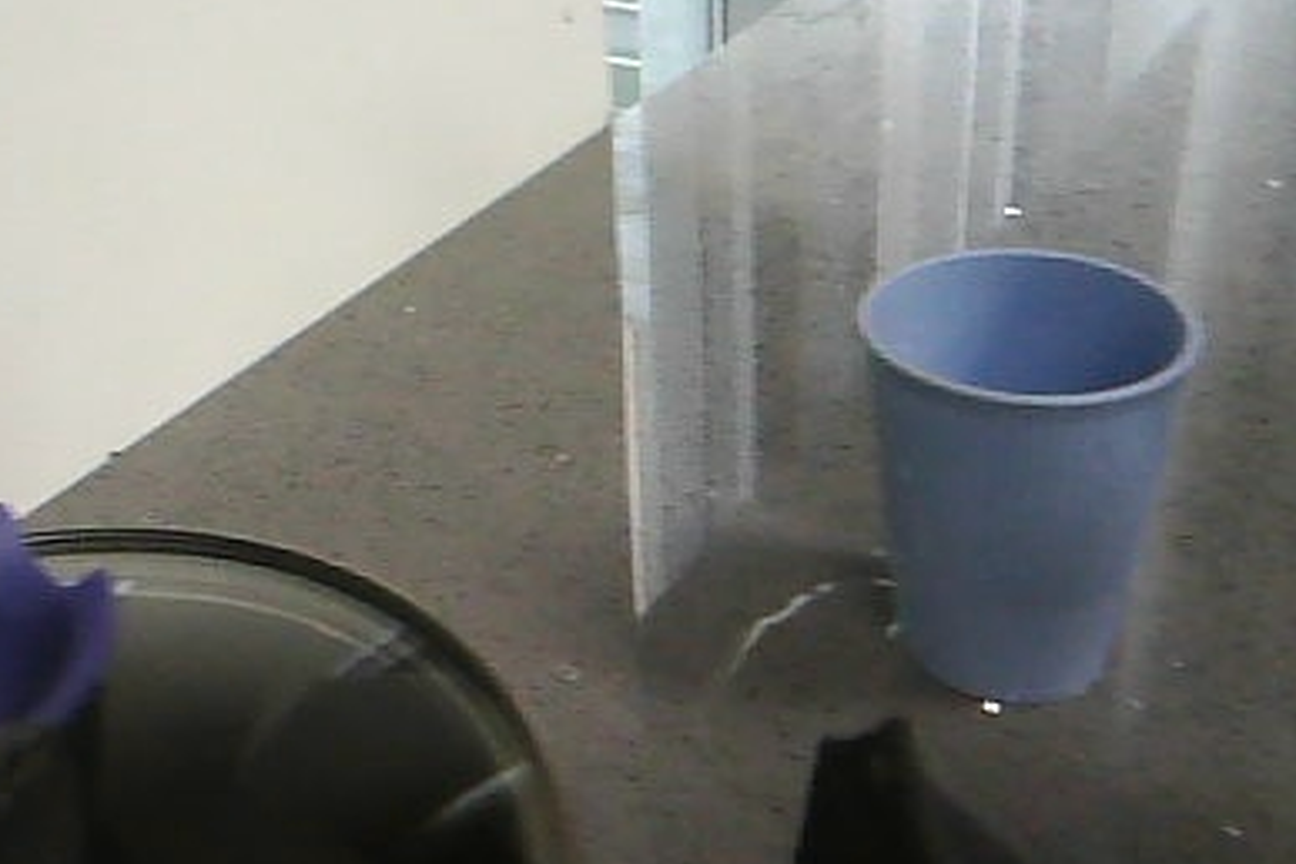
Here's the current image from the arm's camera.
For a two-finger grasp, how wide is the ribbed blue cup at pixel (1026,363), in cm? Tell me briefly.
roughly 7.0 cm
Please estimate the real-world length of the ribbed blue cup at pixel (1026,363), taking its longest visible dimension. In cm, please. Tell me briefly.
Roughly 12.0 cm.
